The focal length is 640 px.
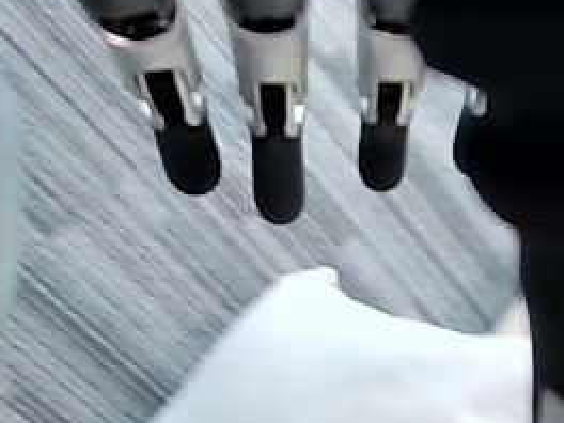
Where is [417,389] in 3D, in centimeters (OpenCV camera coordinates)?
(9.1, 11.8, 41.1)

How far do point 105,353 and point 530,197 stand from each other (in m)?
0.594

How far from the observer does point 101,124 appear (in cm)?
63.5

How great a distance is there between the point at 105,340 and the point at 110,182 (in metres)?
0.147

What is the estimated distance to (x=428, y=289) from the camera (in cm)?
74.7

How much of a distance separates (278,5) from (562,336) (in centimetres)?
9.2

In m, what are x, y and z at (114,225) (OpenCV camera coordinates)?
(-0.154, 0.015, 0.628)

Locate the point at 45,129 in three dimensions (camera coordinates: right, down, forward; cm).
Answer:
(-20.7, -6.9, 61.8)

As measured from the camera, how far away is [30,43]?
621 millimetres

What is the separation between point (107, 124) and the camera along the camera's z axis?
637mm

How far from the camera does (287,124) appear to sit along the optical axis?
171 mm

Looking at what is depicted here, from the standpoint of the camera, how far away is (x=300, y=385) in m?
0.486

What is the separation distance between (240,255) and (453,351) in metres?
0.298

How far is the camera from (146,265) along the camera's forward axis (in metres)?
0.634

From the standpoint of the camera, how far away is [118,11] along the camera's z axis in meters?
0.127

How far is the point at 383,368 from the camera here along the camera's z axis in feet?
1.455

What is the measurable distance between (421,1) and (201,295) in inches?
23.65
